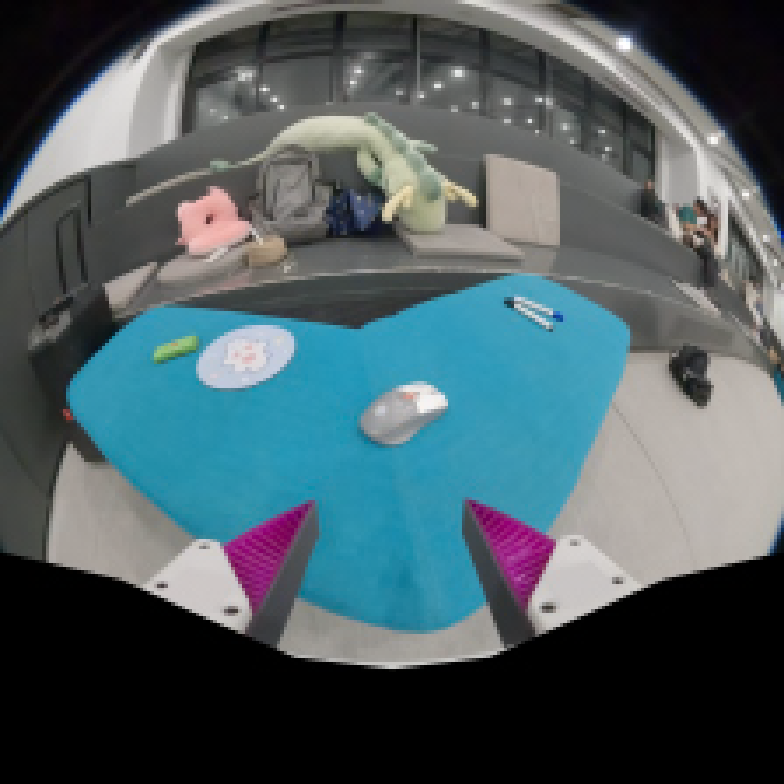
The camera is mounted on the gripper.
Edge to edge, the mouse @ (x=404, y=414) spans 59mm.
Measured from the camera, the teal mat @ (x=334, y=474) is 354mm away.
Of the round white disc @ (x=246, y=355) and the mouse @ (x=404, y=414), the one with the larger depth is the round white disc.
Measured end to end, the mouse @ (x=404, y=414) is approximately 112mm.
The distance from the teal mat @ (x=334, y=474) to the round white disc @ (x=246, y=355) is 311mm.
